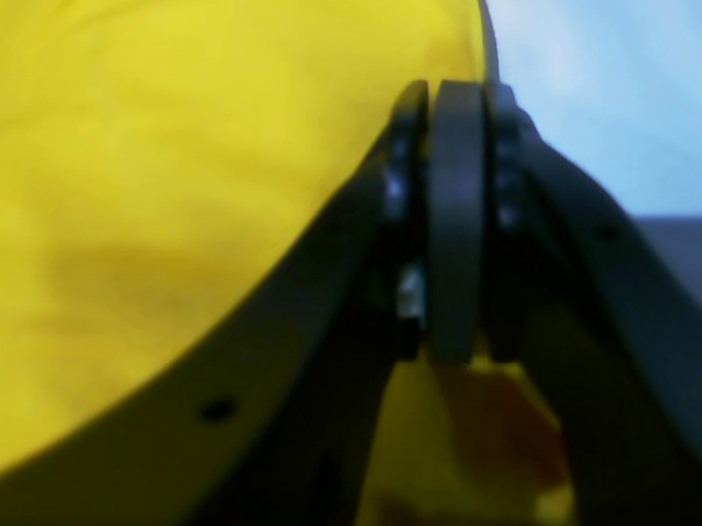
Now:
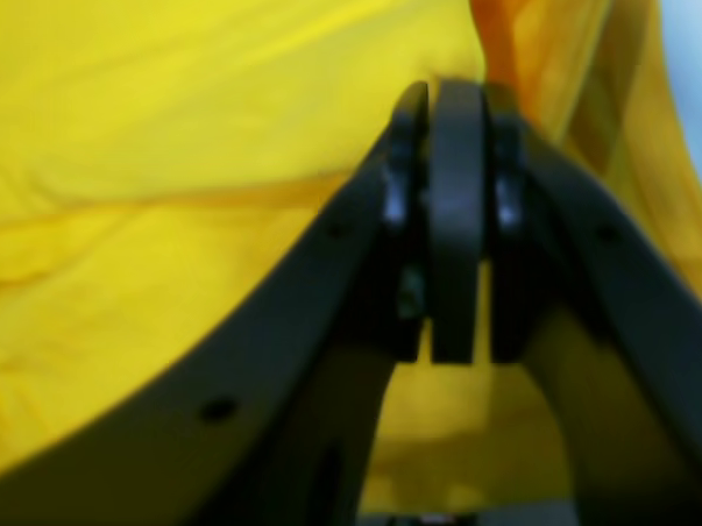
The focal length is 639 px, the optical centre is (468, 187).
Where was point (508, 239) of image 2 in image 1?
on the gripper
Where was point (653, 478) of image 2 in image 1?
on the gripper
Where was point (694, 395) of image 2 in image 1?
on the gripper
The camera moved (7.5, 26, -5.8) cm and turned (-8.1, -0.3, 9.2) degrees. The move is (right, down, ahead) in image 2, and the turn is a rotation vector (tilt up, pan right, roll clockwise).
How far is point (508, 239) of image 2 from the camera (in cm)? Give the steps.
In image 1: it moves with the camera, so can't triangulate
Estimated depth ~ 9.1 cm
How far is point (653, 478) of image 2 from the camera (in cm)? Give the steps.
In image 1: it moves with the camera, so can't triangulate
Estimated depth ~ 6.1 cm
